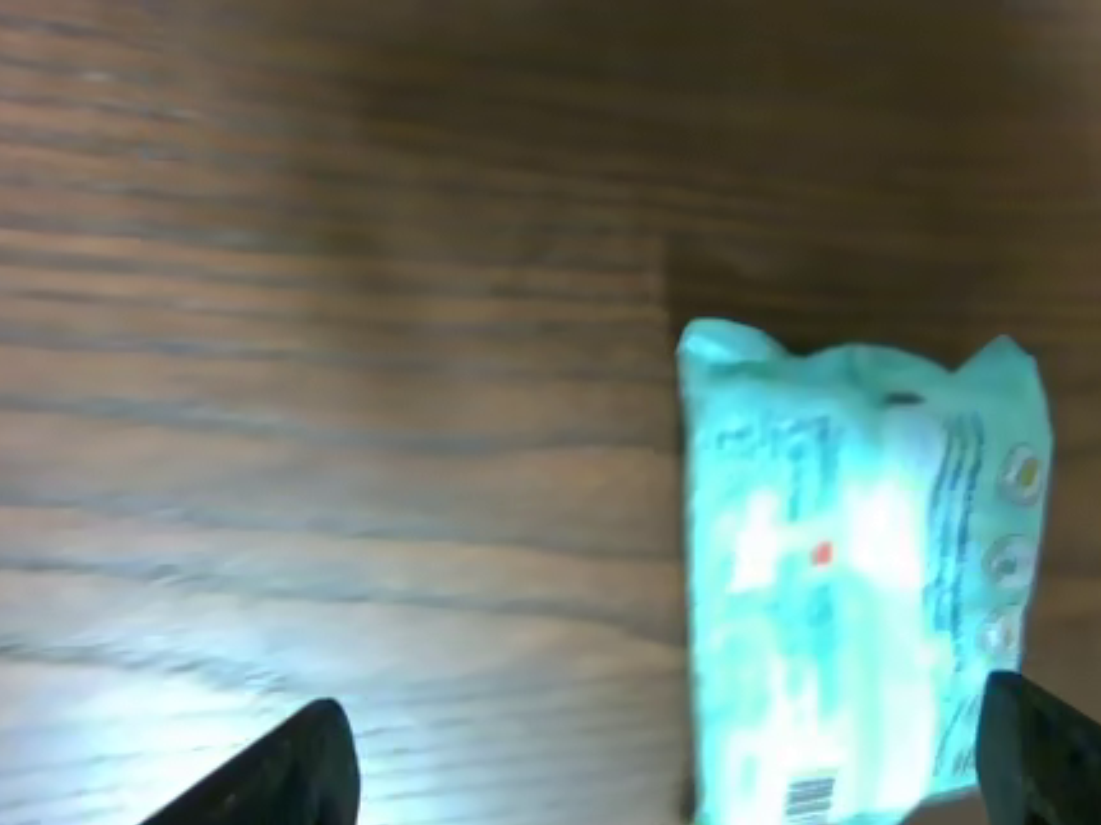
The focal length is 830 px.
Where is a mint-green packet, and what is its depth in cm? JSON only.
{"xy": [867, 450], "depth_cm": 16.6}
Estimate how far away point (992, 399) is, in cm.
17.5
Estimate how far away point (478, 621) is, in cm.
18.0
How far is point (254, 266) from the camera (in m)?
0.157
